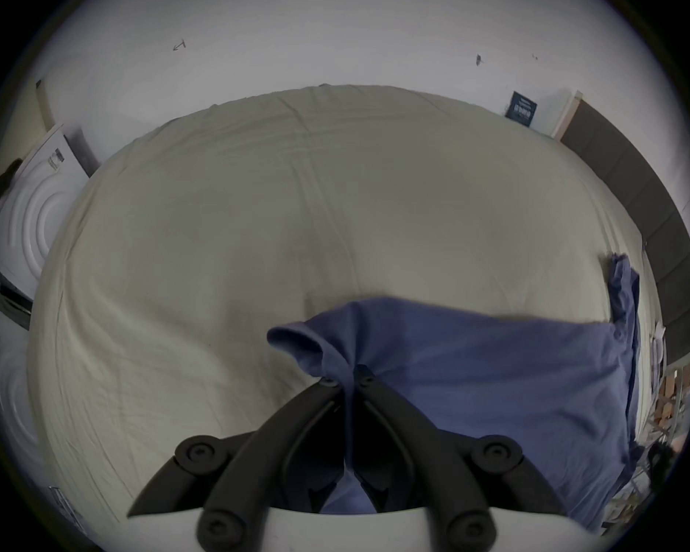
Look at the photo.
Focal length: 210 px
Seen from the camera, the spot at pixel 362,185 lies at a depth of nineteen centimetres.
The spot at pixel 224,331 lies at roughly thirteen centimetres from the camera.
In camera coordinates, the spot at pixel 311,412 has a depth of seven centimetres.
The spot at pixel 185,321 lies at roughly thirteen centimetres from the camera.
